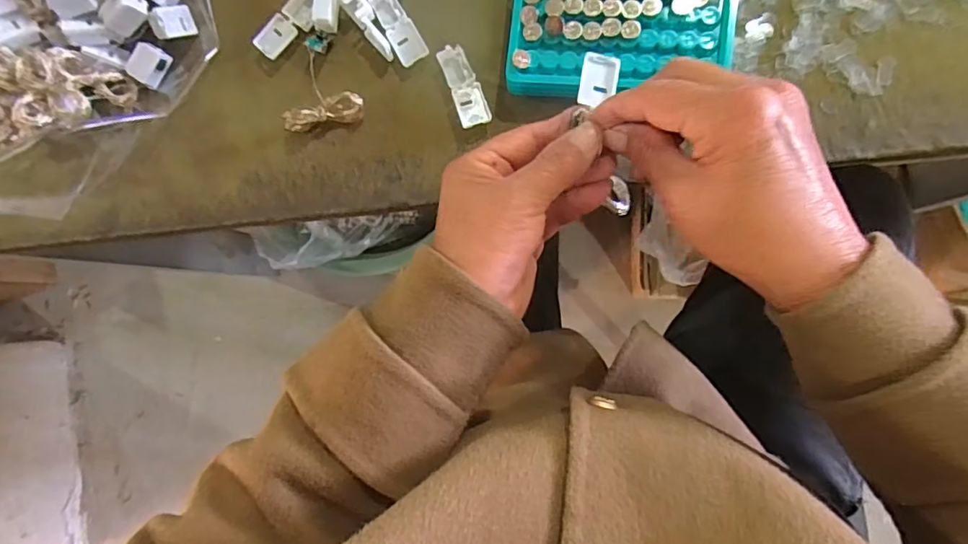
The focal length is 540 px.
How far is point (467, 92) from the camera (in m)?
0.346
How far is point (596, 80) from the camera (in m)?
0.286
